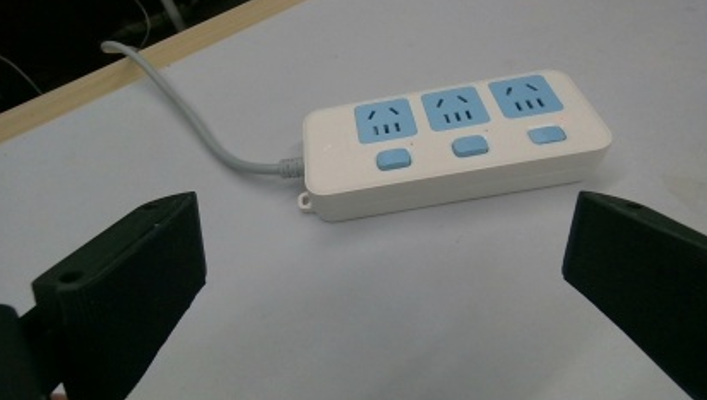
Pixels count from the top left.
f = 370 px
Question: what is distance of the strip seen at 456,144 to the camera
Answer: Around 0.20 meters.

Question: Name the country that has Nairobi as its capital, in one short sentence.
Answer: Nairobi is the capital of Kenya.

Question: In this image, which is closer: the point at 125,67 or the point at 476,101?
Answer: The point at 476,101 is closer.

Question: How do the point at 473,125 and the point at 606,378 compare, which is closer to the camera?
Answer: The closer one is the point at 606,378.

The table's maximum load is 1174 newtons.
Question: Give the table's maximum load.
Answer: 1174 newtons

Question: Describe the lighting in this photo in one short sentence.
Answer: The lighting is rather dim and soft, giving the scene a greyish look.

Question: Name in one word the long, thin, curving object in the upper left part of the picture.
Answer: Cable

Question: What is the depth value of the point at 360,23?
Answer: About 0.35 meters.

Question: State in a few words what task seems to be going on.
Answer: Reaching to grasp a power strip

